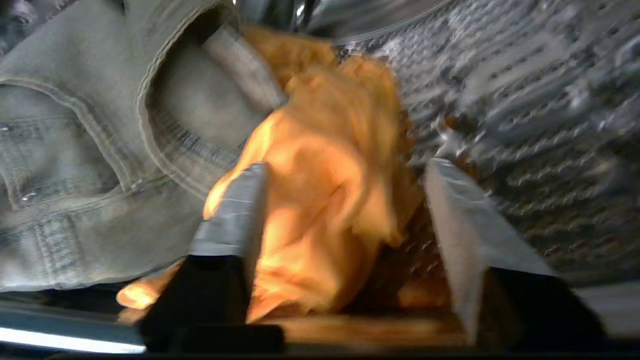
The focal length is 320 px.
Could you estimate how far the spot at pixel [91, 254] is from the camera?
I'd estimate 17.2 centimeters.

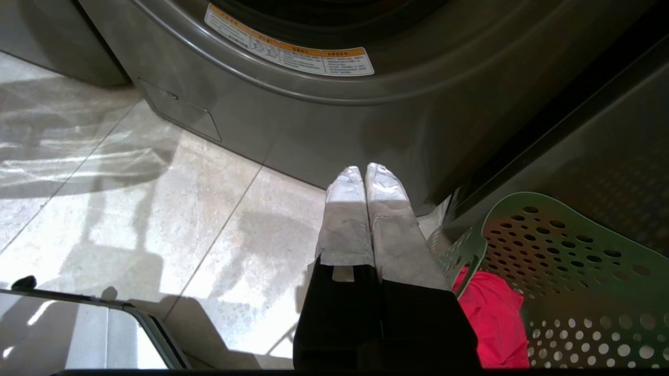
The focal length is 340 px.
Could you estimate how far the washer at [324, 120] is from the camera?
I'd estimate 51.4 centimeters.

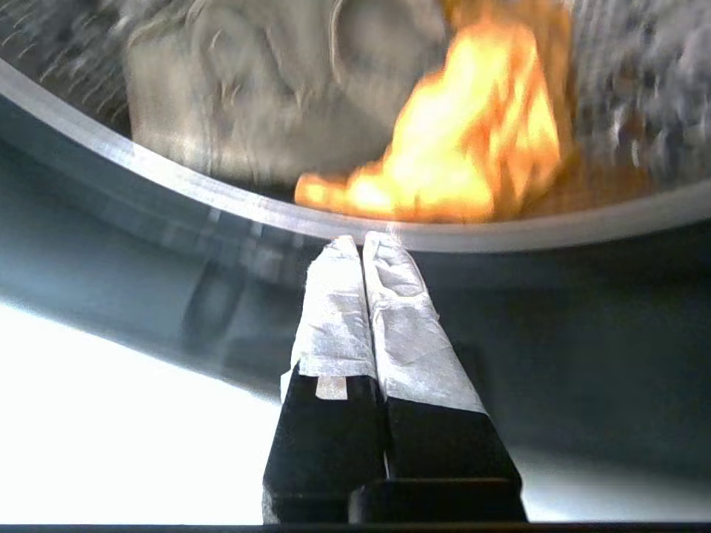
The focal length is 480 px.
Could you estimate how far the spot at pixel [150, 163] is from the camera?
I'd estimate 25.4 centimeters.

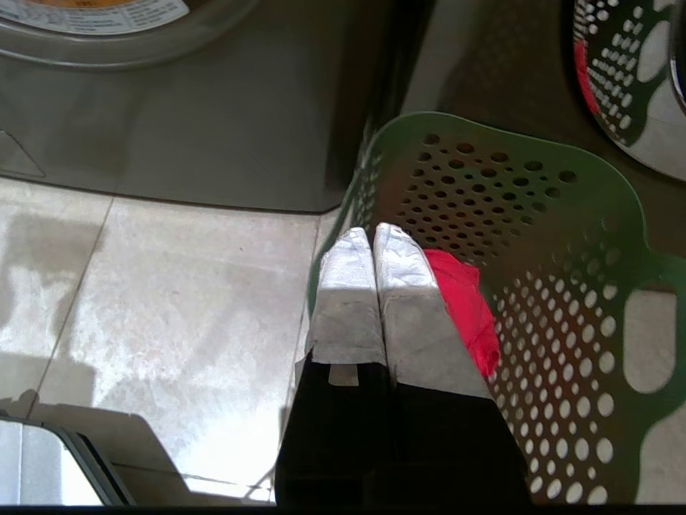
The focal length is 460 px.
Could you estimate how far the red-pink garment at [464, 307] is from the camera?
I'd estimate 69.9 centimeters.

